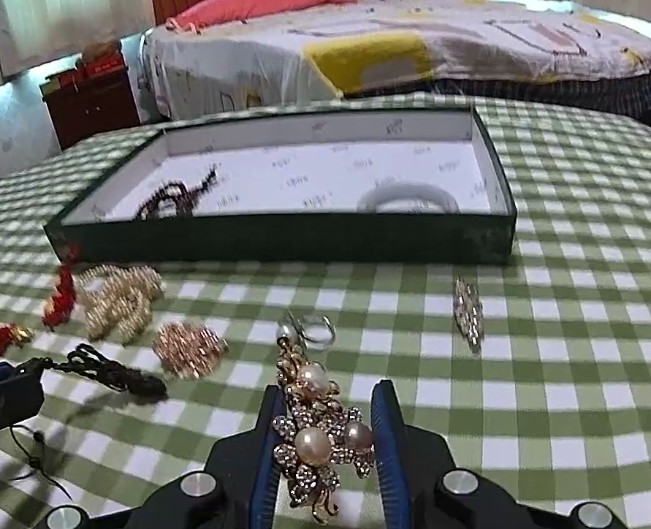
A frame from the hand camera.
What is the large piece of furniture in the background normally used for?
Sleeping on
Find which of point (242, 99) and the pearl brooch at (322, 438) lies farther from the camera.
Point (242, 99).
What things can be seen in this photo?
A shallow box, several pieces of jewelry, a checkered tablecloth, a bed, a small cabinet and a black gripper are in view.
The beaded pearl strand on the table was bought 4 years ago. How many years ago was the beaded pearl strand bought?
The beaded pearl strand was bought 4 years ago.
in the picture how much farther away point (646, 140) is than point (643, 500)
Approx. 0.330 metres.
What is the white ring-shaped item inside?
The shallow box with dark green sides
